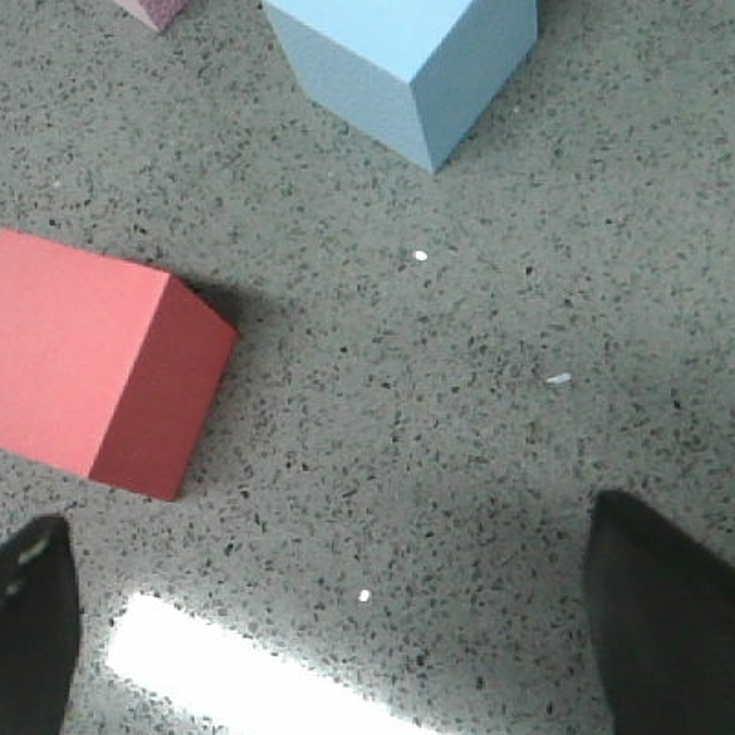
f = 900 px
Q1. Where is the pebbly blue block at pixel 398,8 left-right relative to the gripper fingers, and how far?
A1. 18 mm to the right.

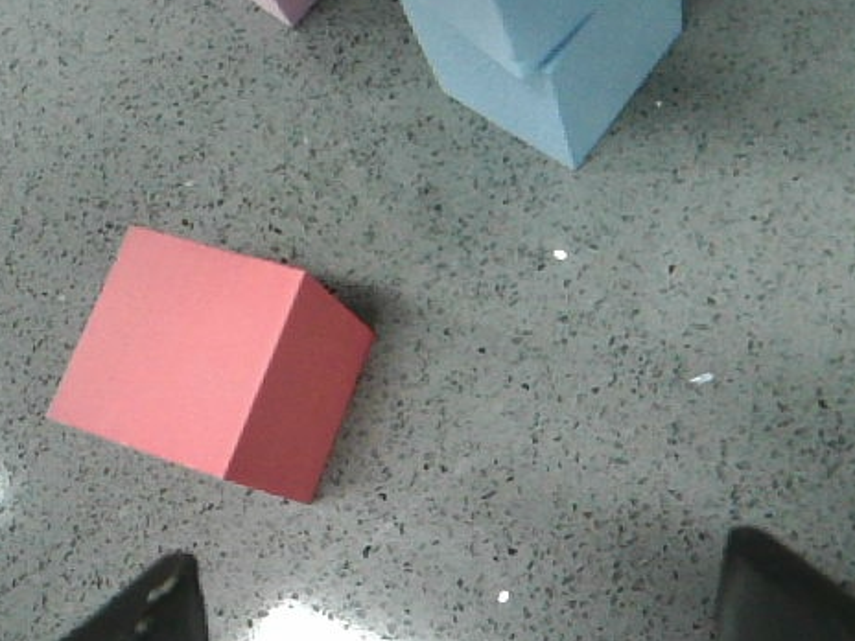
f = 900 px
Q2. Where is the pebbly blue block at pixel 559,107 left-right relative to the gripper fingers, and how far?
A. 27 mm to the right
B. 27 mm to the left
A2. A

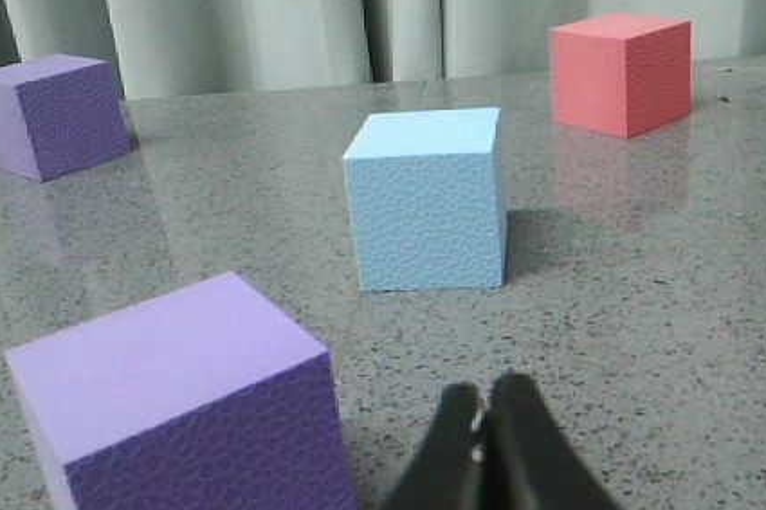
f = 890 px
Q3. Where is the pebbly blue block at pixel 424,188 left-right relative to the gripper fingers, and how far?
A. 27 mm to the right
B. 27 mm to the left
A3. B

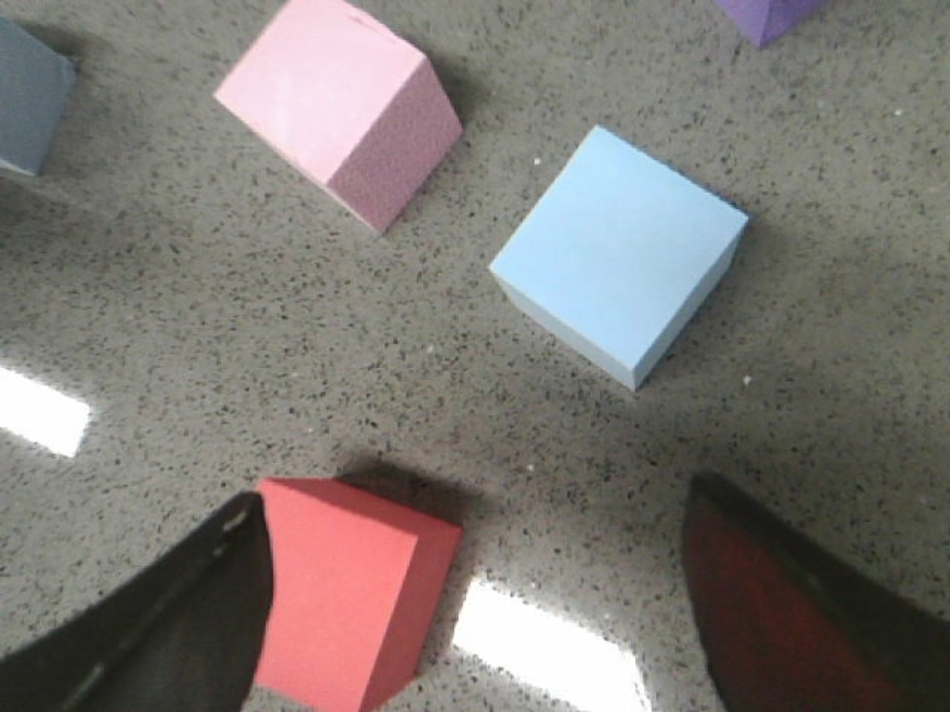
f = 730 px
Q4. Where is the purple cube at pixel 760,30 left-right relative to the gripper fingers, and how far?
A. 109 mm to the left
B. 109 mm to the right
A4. B

